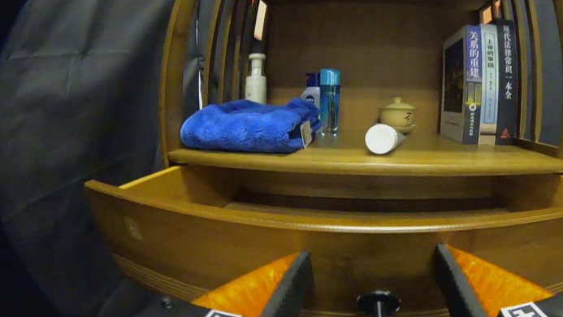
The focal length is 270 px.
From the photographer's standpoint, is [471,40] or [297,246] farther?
[471,40]

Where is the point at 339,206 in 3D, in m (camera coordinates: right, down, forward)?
(0.104, 0.101, 0.474)

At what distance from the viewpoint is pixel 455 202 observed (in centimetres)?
41.8

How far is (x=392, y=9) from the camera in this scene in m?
0.526

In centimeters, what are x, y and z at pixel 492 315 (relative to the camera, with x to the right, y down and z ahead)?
(6.6, 6.8, 5.5)

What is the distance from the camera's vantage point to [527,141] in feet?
0.986

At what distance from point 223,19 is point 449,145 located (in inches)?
19.27

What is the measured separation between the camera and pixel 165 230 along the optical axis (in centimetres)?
19.0

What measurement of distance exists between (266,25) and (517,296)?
0.724 meters

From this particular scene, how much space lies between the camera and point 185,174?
0.367 m

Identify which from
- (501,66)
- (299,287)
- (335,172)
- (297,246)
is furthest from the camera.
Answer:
(501,66)

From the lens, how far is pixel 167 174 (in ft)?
1.070

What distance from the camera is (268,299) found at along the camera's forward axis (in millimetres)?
99

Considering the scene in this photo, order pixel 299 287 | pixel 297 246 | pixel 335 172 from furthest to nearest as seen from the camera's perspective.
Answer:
1. pixel 335 172
2. pixel 297 246
3. pixel 299 287

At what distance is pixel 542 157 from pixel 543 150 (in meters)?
0.029

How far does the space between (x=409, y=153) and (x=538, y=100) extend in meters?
0.259

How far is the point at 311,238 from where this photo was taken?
0.151 metres

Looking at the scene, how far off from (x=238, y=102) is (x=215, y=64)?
91mm

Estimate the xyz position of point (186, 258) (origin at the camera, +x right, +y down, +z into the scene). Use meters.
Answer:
(-0.082, 0.087, 0.188)

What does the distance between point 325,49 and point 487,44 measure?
38.2 cm

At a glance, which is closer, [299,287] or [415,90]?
[299,287]

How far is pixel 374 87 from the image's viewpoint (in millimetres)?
585

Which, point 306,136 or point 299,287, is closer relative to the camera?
point 299,287
